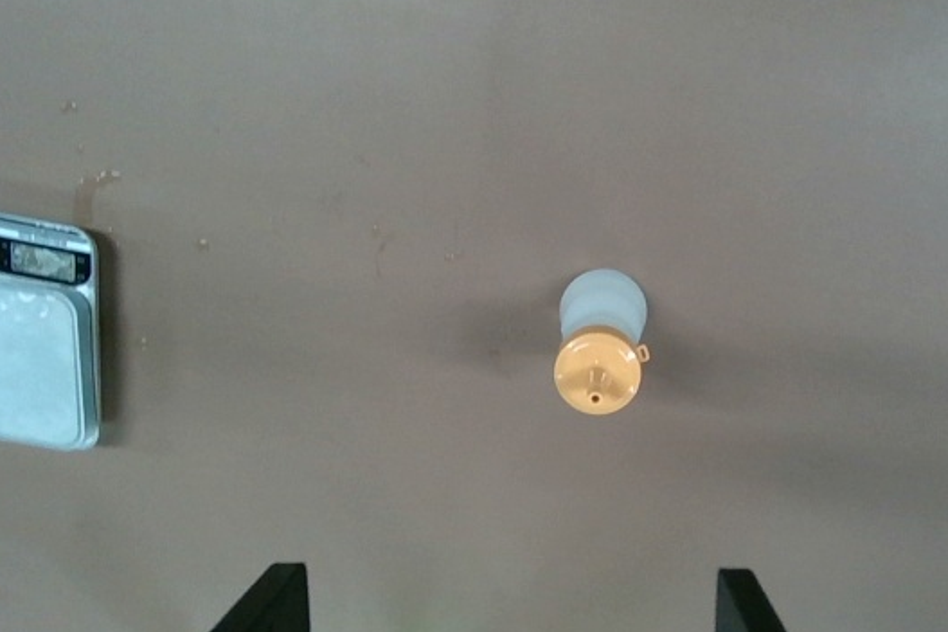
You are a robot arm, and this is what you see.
In the wrist camera view, aligning the jaws with the sauce bottle at pixel 601,343 takes a move of thirty-six millimetres right and twenty-two millimetres up.
